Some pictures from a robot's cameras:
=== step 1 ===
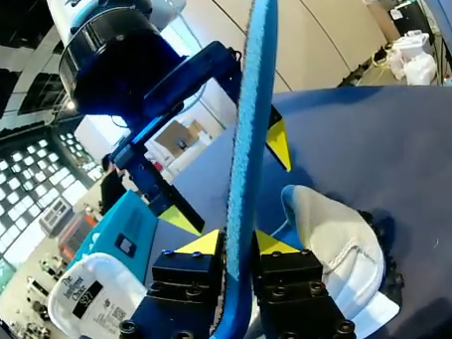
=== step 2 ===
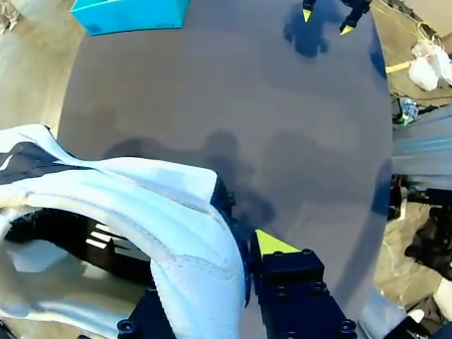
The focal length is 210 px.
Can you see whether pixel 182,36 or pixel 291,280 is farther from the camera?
Pixel 182,36
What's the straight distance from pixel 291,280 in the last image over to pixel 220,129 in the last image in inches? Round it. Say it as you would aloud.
Sixteen inches
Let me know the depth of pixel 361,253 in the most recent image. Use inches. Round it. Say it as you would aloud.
Nineteen inches
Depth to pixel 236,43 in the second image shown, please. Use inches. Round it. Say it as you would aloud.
Eighteen inches
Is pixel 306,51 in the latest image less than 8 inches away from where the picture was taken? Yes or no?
No
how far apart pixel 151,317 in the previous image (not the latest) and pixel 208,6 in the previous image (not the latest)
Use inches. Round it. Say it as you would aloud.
Eighty-nine inches
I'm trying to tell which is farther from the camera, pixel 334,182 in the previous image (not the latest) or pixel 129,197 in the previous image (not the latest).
Pixel 129,197 in the previous image (not the latest)
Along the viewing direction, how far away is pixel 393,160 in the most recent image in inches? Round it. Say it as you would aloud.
Thirty inches
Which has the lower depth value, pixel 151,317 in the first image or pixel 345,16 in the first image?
Pixel 151,317 in the first image
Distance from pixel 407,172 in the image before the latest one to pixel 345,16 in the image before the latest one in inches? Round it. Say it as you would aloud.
One hundred three inches
